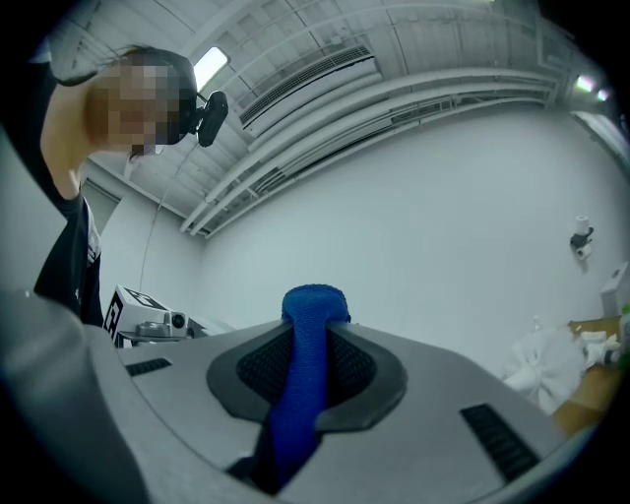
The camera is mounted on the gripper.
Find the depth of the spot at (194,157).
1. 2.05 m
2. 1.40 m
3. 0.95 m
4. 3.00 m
2. 1.40 m
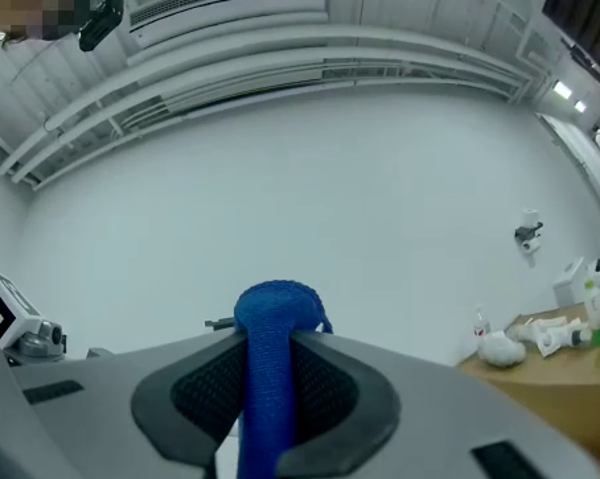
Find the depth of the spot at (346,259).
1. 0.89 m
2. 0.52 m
1. 0.89 m
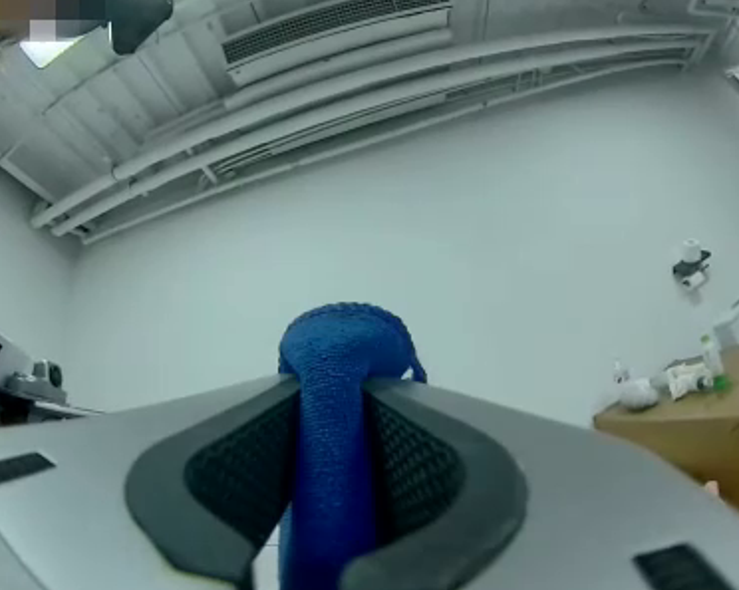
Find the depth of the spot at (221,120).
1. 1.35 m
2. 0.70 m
1. 1.35 m
